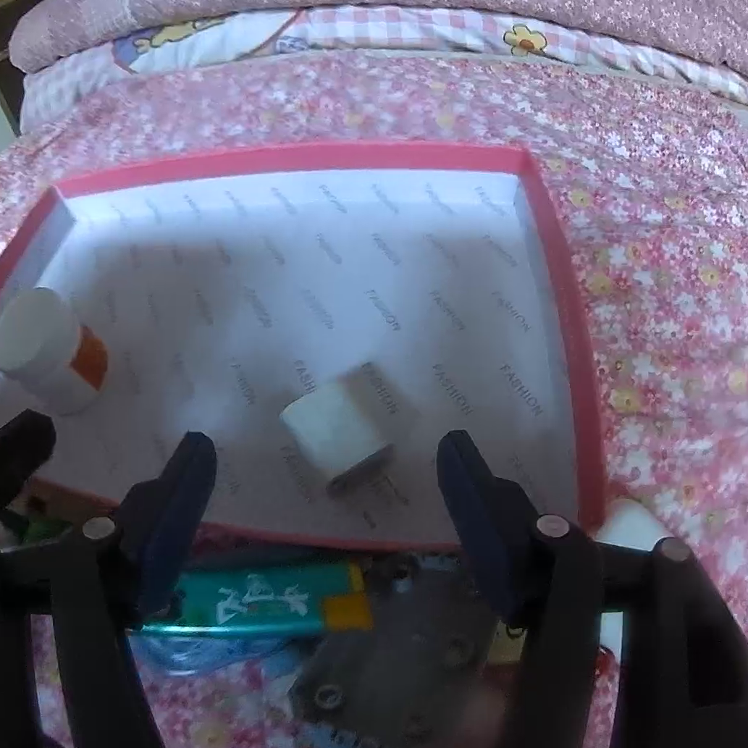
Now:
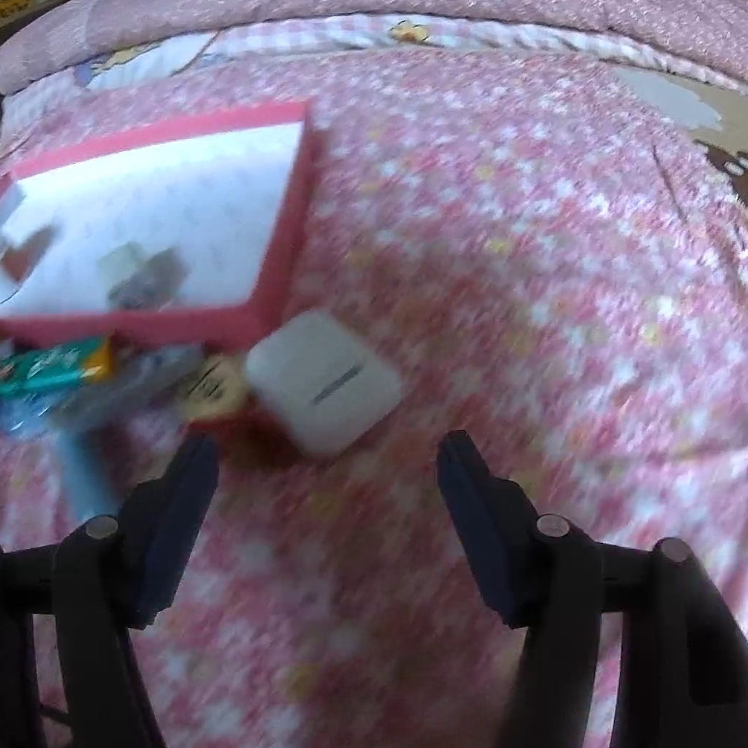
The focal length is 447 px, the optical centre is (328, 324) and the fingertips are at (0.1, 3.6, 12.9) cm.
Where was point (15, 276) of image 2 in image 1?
[93, 381]
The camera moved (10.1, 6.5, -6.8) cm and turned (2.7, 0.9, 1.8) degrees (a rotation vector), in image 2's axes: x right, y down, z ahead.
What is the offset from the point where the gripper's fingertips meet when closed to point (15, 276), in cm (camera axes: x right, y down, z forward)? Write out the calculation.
Match in image 1: (93, 381)
Lens distortion: too large to triangulate
Depth ≈ 23.6 cm
Right of the camera ≈ -20.3 cm
Down from the camera ≈ -3.1 cm
From the fingertips = (right, down, depth) - fingertips = (-20.3, -3.1, 23.6) - (0.1, 3.6, 12.9) = (-20.4, -6.7, 10.7) cm
Between the fingers? no
